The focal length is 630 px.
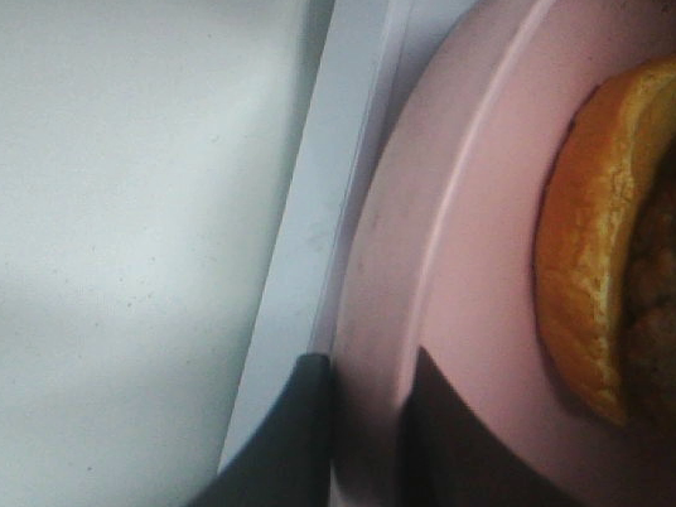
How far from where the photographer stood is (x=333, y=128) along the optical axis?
6.79 inches

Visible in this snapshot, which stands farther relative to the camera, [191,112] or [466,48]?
[191,112]

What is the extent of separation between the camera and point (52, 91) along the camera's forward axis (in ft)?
0.508

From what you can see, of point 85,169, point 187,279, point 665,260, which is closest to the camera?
point 665,260

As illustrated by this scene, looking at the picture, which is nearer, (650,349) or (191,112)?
(650,349)

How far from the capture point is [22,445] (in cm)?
16.7

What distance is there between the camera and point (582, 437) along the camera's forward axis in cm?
16.9

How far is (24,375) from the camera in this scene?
163mm

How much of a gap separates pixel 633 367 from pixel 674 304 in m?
0.018

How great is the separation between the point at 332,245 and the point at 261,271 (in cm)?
4.5

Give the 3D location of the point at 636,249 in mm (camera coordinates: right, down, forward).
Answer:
(68, -1, 144)

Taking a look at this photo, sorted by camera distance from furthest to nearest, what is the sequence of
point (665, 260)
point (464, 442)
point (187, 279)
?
point (187, 279)
point (665, 260)
point (464, 442)

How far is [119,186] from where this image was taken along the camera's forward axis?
17.0cm

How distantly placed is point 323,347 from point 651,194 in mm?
88

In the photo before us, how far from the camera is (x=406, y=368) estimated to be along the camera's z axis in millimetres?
91

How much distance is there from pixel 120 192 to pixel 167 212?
14 mm

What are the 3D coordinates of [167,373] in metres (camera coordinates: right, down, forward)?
(-0.050, 0.035, 0.189)

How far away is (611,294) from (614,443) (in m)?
0.054

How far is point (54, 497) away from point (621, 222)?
16.1cm

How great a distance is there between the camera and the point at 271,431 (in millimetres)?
87

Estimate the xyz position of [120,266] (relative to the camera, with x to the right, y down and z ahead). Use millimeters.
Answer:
(-59, 4, 174)

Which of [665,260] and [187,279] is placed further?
[187,279]

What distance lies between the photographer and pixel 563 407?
0.165 meters
